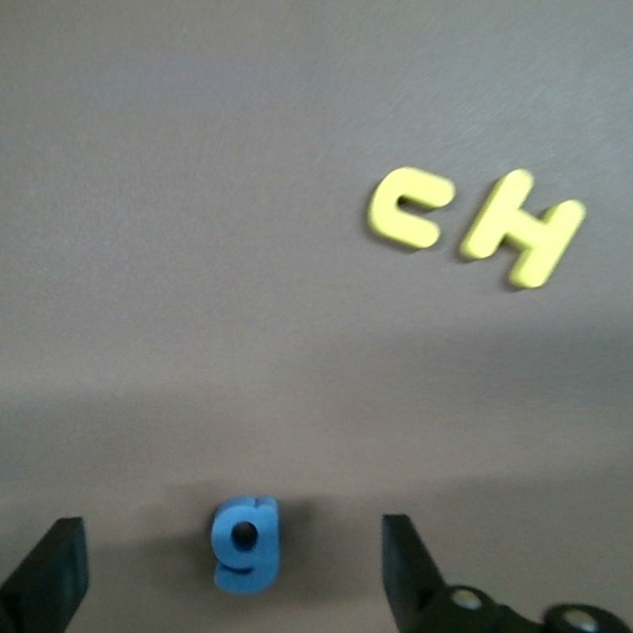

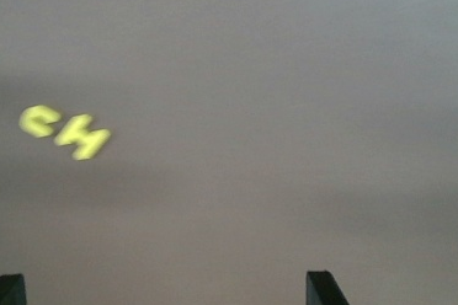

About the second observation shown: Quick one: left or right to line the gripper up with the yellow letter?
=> Left
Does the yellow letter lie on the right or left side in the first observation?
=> Right
